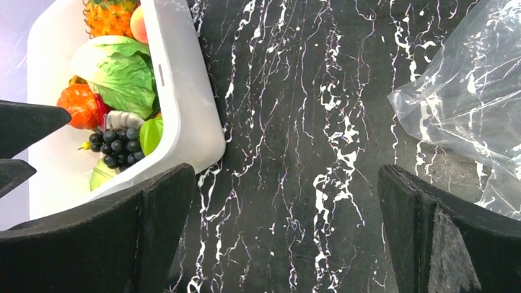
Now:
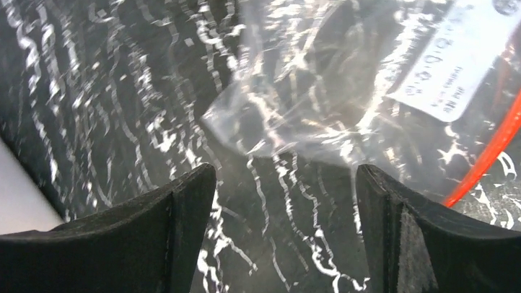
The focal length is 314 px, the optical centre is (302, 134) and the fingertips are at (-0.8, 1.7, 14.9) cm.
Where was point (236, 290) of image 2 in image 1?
[339, 234]
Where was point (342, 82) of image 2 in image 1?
[502, 114]
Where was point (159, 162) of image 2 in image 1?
[318, 116]
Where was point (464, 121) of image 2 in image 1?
out of view
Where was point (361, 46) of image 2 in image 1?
out of view
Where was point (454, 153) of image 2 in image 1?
out of view
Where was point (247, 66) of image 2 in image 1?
[425, 74]
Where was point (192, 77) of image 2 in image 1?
[373, 65]
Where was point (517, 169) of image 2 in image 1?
out of view
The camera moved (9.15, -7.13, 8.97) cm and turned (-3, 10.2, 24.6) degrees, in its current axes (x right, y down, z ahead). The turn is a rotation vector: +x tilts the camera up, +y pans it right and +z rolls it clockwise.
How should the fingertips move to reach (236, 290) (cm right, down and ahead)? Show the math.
Match in image 1: (339, 234)
Lens distortion: small
Without the rotation = (339, 234) rotated by (3, -10.2, -24.6) degrees = (318, 203)
Disparity in y = 203 - 290 = -87 px
Pixels from centre = 203 - 134 = 69 px
Depth = (focal length · move down - pixels from centre · move ahead) / disparity = (314 · (-7.13) - 69 · 8.97) / (-87) = (-2238.82 - 618.93) / (-87) = -2857.75 / (-87) = 32.8 cm
Right of the camera ≈ -6.9 cm
Down from the camera ≈ 16.4 cm
Offset = (right, down, depth) - fingertips = (-6.9, 16.4, 32.8) - (-0.8, 1.7, 14.9) = (-6.1, 14.7, 17.9) cm
Between the fingers? no
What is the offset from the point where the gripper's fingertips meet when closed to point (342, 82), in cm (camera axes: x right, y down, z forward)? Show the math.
Match in image 1: (502, 114)
Lens distortion: small
Without the rotation = (502, 114) rotated by (3, -10.2, -24.6) degrees = (407, 36)
Disparity in x = 407 - 342 = 65 px
Pixels from centre = 407 - 302 = 105 px
Depth = (focal length · move right - pixels from centre · move ahead) / disparity = (314 · 9.15 - 105 · 8.97) / 65 = (2873.1 - 941.85) / 65 = 1931.25 / 65 = 29.7 cm
Right of the camera = (x - centre x) · depth / focal length = (342 - 302) · 29.7 / 314 = 3.8 cm
Down from the camera = (y - centre y) · depth / focal length = (82 - 134) · 29.7 / 314 = -4.9 cm
Offset = (right, down, depth) - fingertips = (3.8, -4.9, 29.7) - (-0.8, 1.7, 14.9) = (4.6, -6.6, 14.8) cm
Between the fingers? no
